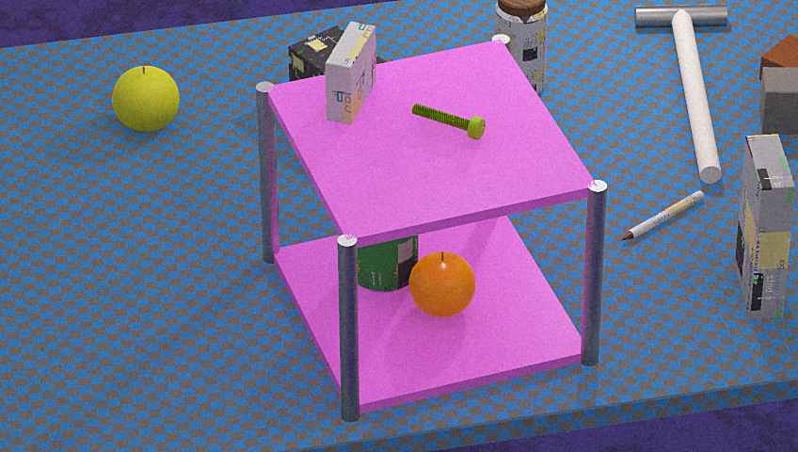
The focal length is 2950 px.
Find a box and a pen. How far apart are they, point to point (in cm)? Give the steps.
Box: pixel (764, 226), depth ~ 306.9 cm
Pen: pixel (663, 216), depth ~ 327.5 cm
Difference in the image plane ~ 8.7 cm
Depth difference = 327.5 - 306.9 = 20.6 cm
Distance = sqrt(difference in the image plane**2 + depth difference**2) = sqrt(8.7**2 + 20.6**2) = 22.4 cm
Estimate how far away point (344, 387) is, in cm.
299.5
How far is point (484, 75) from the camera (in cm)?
310.6
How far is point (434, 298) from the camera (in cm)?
309.4
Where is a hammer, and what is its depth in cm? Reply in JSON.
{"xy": [691, 71], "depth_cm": 346.6}
